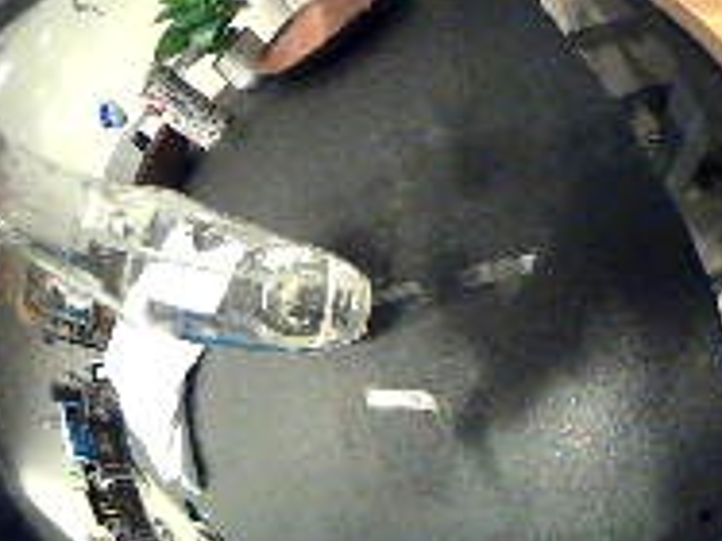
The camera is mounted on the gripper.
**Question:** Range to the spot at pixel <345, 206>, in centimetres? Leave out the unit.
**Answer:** 23.3

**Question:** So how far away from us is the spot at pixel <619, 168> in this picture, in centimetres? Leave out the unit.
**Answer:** 10.9

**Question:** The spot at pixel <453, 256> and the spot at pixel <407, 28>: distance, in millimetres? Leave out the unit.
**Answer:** 284

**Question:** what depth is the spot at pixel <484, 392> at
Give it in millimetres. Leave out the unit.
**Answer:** 137

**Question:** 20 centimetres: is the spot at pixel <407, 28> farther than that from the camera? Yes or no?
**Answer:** Yes

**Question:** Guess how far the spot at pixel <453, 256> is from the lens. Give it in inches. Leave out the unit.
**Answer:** 6.5

